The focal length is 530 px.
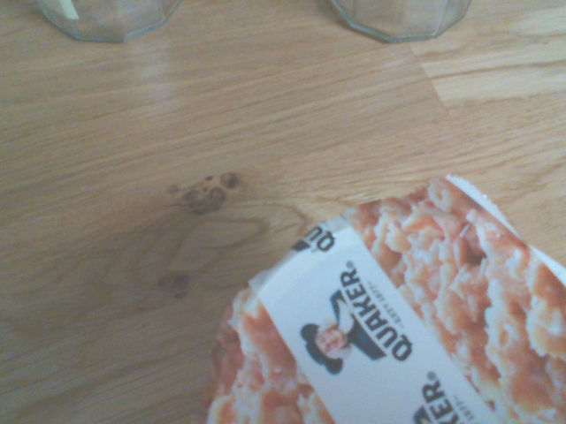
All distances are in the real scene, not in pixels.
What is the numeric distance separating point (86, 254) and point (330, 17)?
0.151 metres

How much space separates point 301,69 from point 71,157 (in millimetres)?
101

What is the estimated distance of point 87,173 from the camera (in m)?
0.201

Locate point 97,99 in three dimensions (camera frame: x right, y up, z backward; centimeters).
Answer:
(-7.6, 4.4, -21.9)

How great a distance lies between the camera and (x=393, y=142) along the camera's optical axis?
21.4 centimetres

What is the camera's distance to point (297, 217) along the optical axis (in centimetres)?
19.5

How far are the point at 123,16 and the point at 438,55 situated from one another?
0.136m

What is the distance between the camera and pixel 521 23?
0.823 ft

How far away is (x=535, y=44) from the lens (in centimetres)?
24.4

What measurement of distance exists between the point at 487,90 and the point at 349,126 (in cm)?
6.3

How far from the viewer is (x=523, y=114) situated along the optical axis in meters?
0.223

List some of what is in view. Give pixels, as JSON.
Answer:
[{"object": "lid", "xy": [390, 327]}]

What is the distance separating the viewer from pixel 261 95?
8.79 inches

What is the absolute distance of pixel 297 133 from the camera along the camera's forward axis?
0.703 feet

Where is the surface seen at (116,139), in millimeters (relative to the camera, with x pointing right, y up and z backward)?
(-65, 26, -210)
